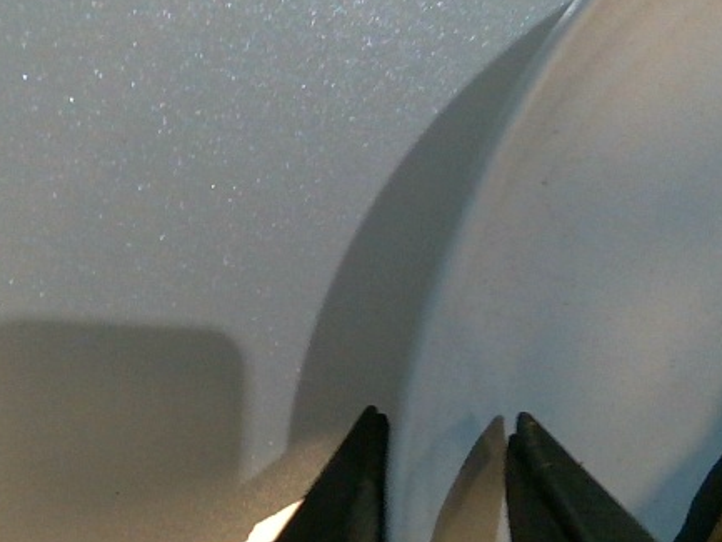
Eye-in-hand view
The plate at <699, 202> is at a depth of 10.4cm.
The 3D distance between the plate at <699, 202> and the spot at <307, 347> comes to 6.6cm.
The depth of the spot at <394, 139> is 9.7cm.
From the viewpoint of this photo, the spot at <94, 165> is 9.0cm away.
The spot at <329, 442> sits 10.1cm from the camera.
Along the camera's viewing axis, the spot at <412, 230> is 9.8cm out.
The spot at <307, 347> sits 9.9cm from the camera.
